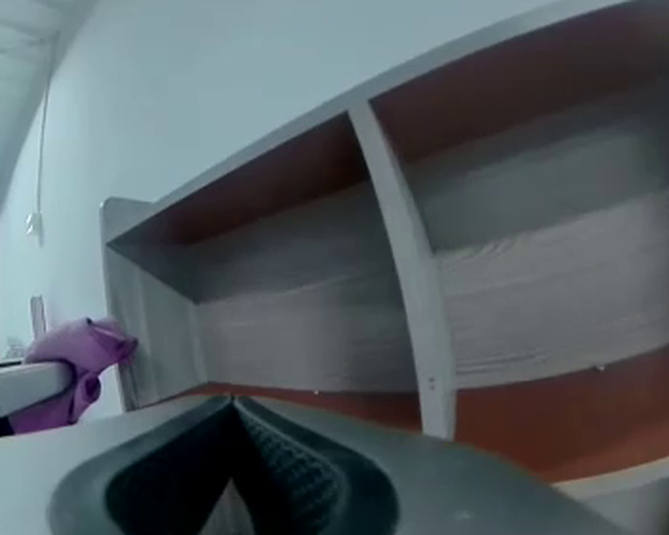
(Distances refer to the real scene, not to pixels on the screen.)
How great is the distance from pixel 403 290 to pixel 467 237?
0.141 meters

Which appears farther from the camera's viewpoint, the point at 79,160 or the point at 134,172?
the point at 79,160

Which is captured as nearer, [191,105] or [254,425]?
[254,425]

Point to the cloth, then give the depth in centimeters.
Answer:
(77, 343), 15.9 centimeters

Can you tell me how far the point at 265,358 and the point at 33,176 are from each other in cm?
151.2

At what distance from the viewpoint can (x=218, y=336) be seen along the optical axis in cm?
36.1

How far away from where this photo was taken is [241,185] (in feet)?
0.715

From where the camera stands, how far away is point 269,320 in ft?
1.086

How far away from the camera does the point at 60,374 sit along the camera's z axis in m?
0.145

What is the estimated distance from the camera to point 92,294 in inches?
21.17

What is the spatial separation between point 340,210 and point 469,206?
0.395 feet

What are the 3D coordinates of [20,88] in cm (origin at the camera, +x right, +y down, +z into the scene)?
(-197.0, -125.3, 94.7)

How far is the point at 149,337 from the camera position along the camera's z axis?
0.989 feet

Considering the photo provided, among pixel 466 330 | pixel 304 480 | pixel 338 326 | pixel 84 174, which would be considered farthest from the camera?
pixel 84 174

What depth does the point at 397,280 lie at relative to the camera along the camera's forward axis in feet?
0.921

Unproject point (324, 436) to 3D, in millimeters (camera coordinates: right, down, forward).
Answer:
(0, 49, 80)

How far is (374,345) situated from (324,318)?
0.057 metres

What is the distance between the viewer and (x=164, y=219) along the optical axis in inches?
9.62
